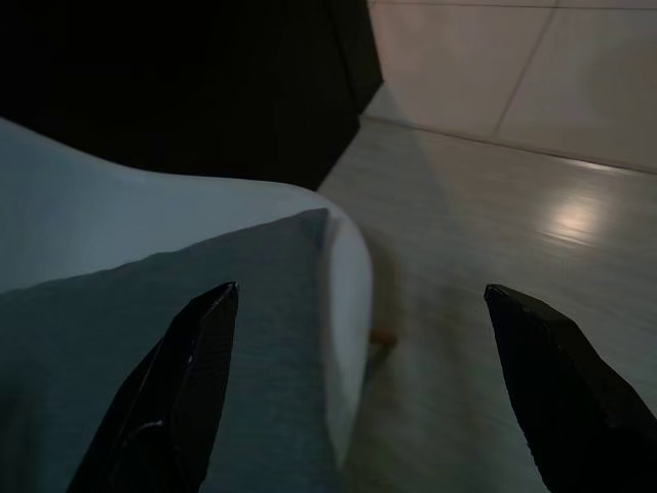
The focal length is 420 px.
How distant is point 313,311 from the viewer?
0.305 meters

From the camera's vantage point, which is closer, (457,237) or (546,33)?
(457,237)

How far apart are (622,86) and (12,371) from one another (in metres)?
1.170

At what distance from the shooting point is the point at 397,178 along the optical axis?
96.6cm

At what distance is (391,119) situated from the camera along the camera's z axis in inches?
42.64

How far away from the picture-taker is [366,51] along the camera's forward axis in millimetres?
1027

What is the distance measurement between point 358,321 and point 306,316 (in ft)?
0.164

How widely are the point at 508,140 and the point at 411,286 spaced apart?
16.21 inches

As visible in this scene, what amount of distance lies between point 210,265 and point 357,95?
2.710 feet

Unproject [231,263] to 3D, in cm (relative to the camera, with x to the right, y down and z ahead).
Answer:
(-8.0, 1.7, 33.8)

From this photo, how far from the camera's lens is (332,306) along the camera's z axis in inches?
12.50

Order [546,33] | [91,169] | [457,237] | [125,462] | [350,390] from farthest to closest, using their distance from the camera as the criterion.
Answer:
[546,33]
[457,237]
[91,169]
[350,390]
[125,462]

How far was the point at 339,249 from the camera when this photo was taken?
35.3 centimetres

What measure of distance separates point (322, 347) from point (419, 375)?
528mm

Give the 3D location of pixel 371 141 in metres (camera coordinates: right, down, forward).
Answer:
(0.105, -0.259, 1.060)

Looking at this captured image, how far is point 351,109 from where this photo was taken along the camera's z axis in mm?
1038

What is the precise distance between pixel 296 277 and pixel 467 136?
2.593 feet

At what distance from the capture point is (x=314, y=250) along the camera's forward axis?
34.0 centimetres

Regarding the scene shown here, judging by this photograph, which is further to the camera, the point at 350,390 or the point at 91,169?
the point at 91,169

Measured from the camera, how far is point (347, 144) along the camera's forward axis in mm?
1081

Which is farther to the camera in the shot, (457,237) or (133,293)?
(457,237)

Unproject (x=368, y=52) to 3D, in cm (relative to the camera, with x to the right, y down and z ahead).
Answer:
(9.5, -47.3, 103.3)

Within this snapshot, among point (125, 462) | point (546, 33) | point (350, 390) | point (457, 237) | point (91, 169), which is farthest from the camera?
point (546, 33)
